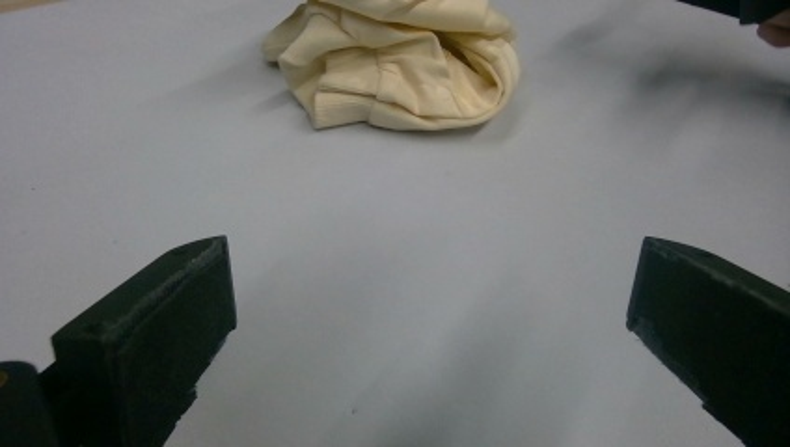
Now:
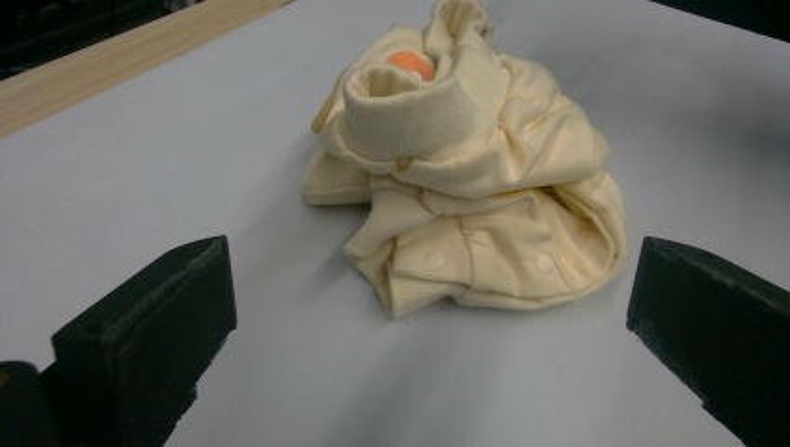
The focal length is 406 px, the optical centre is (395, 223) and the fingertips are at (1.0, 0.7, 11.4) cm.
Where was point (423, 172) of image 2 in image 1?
out of view
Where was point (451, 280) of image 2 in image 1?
[362, 91]
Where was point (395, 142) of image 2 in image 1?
out of view
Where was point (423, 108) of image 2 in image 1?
out of view
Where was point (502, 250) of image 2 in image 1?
[407, 77]
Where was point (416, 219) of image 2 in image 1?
[337, 37]
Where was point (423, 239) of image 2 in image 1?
[347, 67]
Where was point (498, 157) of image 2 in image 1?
out of view
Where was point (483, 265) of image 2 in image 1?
[388, 82]
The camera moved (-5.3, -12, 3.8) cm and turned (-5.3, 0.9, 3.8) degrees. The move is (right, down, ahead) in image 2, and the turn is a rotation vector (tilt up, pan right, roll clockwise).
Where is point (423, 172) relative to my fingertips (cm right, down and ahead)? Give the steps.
Match in image 1: out of view, so can't triangulate
Estimated depth ≈ 15.8 cm
Right of the camera = (x - centre x) · depth / focal length = (423 - 395) · 15.8 / 406 = 1.1 cm
Down from the camera = (y - centre y) · depth / focal length = (172 - 223) · 15.8 / 406 = -2.0 cm
From the fingertips = (right, down, depth) - fingertips = (1.1, -2.0, 15.8) - (1.0, 0.7, 11.4) = (0.1, -2.7, 4.4) cm
Between the fingers? no
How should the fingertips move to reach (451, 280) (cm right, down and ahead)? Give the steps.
Match in image 1: (362, 91)
Lens distortion: small
With the camera's turn undone = (362, 91) rotated by (5.3, -0.9, -3.8) degrees = (344, 51)
Shift in y = 51 - 280 = -229 px
Pixels from centre = 51 - 223 = -172 px
Depth = (focal length · move down - pixels from centre · move ahead) / shift = (406 · (-12) - (-172) · 3.8) / (-229) = (-4872 - (-653.6)) / (-229) = -4218.4 / (-229) = 18.4 cm
Right of the camera = (x - centre x) · depth / focal length = (451 - 395) · 18.4 / 406 = 2.5 cm
Down from the camera = (y - centre y) · depth / focal length = (280 - 223) · 18.4 / 406 = 2.6 cm
From the fingertips = (right, down, depth) - fingertips = (2.5, 2.6, 18.4) - (1.0, 0.7, 11.4) = (1.5, 1.9, 7.0) cm
Between the fingers? no
